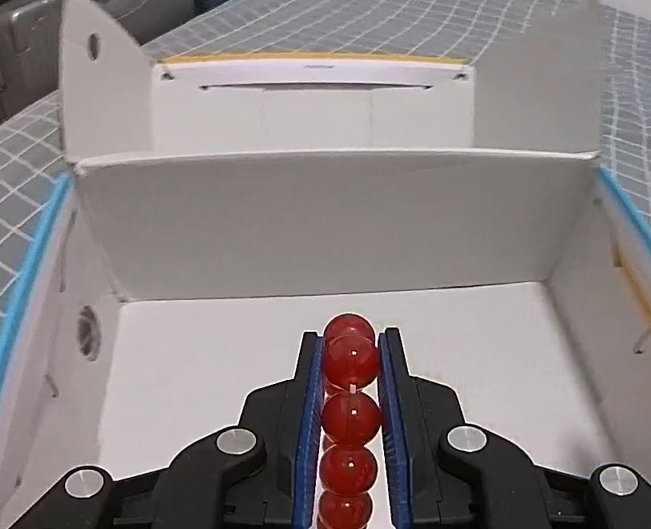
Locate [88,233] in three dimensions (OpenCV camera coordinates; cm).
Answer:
(-14.5, -1.7, 27.7)

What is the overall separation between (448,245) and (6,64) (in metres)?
0.724

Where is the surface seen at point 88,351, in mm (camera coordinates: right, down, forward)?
(-142, 54, 269)

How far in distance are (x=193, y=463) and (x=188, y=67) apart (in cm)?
46.8

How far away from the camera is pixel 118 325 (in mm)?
321

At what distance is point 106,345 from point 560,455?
297 mm

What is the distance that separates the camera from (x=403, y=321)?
33.7 cm

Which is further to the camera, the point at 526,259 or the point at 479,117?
the point at 479,117

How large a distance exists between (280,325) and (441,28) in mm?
741

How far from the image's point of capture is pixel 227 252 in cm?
31.2

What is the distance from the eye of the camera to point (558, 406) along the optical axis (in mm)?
290

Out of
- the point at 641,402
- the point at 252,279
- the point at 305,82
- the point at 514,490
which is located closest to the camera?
the point at 514,490

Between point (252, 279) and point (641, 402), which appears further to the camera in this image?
point (252, 279)

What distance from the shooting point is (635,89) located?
0.717 m

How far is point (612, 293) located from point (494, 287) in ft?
0.331

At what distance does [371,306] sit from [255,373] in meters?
0.095

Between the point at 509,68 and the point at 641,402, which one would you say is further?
the point at 509,68

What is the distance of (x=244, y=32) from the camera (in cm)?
78.6

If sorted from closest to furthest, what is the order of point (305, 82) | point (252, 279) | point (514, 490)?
point (514, 490)
point (252, 279)
point (305, 82)

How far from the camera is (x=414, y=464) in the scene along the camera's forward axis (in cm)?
7.3

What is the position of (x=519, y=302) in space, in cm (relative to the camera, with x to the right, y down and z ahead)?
(14.6, 3.0, 35.1)

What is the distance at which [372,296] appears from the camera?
0.351 m

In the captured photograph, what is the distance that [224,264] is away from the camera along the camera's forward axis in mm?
318
